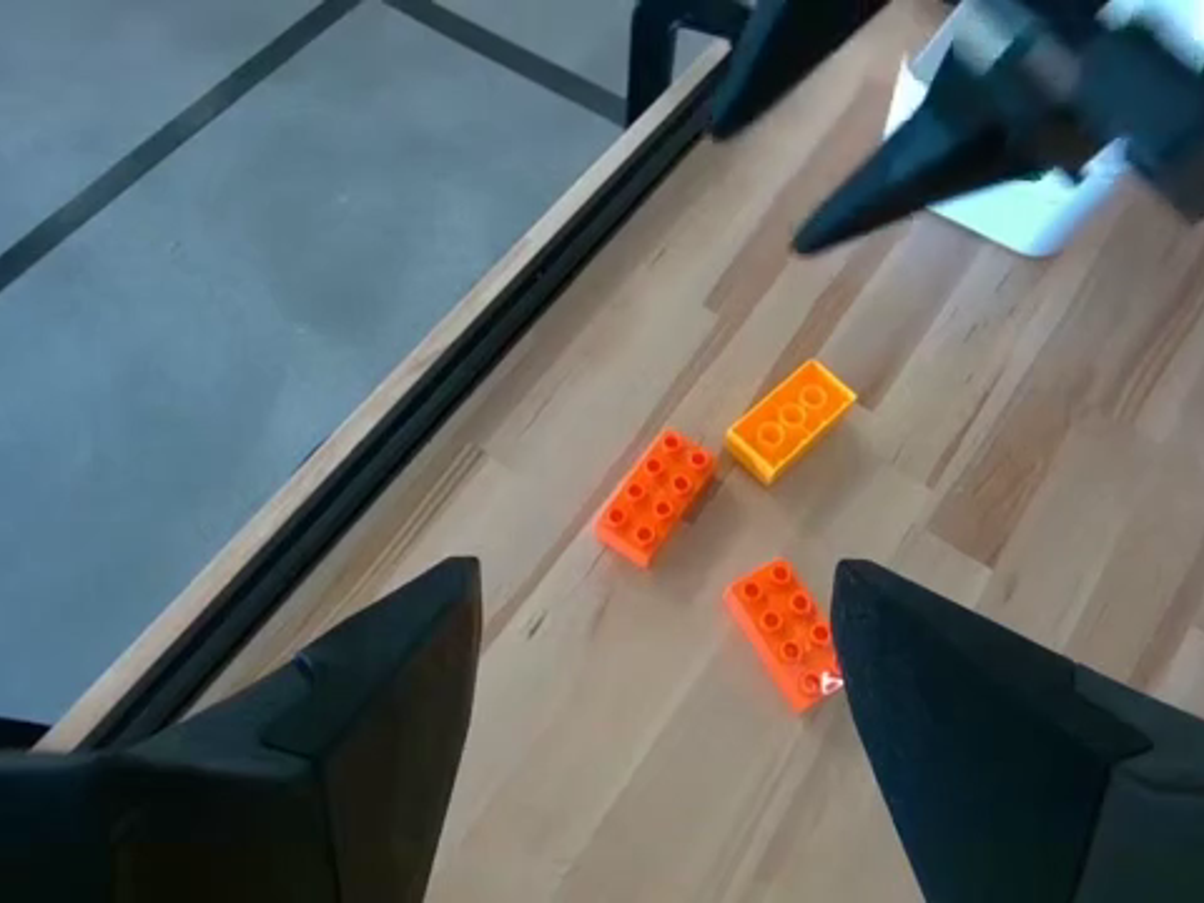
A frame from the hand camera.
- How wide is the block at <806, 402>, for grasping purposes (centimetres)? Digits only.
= 3.2
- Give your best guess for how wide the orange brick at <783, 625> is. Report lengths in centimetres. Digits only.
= 3.2
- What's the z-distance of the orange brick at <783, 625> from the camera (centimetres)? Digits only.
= 37.1
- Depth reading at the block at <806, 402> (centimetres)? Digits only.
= 41.7
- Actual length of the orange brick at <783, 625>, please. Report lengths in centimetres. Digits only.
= 6.0
